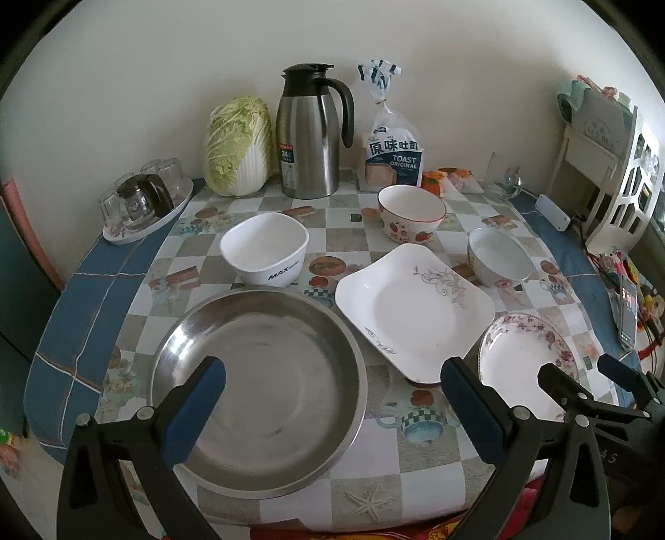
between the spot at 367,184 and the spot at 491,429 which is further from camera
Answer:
the spot at 367,184
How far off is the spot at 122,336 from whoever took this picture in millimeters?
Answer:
282mm
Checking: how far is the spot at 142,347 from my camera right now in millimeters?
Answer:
274mm
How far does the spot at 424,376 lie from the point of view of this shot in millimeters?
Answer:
234mm
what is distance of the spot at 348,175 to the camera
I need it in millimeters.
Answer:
576mm
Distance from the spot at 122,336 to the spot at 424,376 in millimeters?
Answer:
410mm
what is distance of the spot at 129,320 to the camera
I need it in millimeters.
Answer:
301mm
